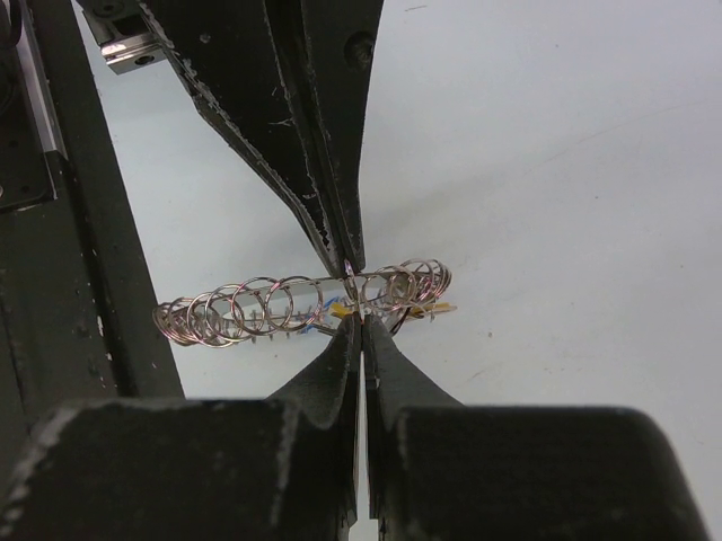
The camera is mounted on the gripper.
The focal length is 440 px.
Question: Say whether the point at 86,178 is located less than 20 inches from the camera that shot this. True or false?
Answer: true

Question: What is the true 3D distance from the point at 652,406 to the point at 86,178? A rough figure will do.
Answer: approximately 21 inches

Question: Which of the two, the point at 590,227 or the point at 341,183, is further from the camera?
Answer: the point at 590,227

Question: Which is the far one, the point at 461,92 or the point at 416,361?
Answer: the point at 461,92

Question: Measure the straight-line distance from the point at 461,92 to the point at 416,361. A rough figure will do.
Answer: approximately 10 inches

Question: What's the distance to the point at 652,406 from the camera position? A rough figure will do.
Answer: approximately 15 inches

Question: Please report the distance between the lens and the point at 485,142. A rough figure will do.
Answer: approximately 17 inches

